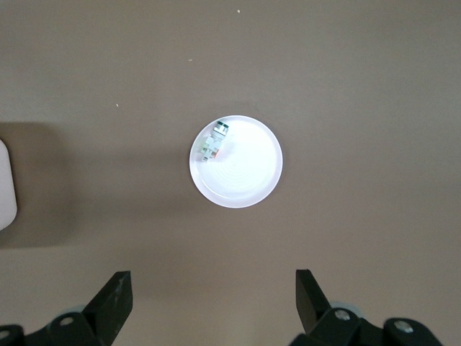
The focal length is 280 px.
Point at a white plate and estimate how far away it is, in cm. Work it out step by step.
Location: (238, 179)
Opposite edges: (189, 161), (282, 161)
Size in the image = 282 - 189 = 93 px
True size ≈ 18.3 cm
Distance from the camera = focal length * true size / size in the image = 280 * 18.3 / 93 = 55.1 cm
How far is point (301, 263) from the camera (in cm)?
61.1
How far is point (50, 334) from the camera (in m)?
0.097
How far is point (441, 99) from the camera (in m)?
0.561
